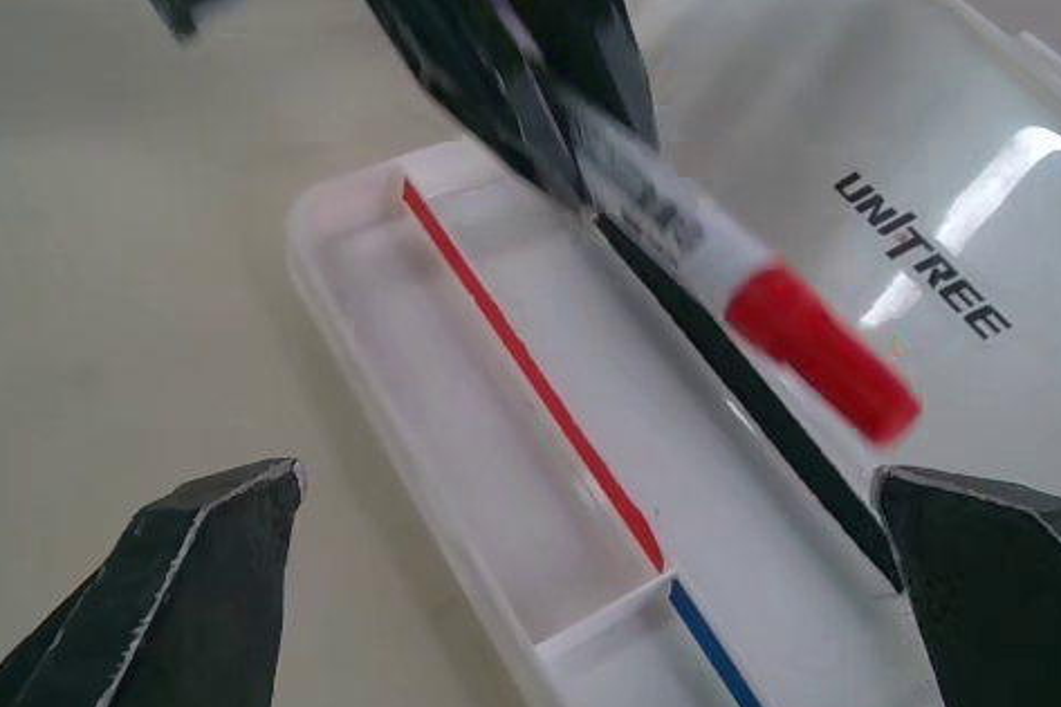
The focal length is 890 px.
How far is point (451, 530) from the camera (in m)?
0.20
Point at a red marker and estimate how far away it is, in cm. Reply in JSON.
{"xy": [730, 270], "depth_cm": 14.3}
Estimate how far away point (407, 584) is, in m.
0.20
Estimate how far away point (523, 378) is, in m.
0.23
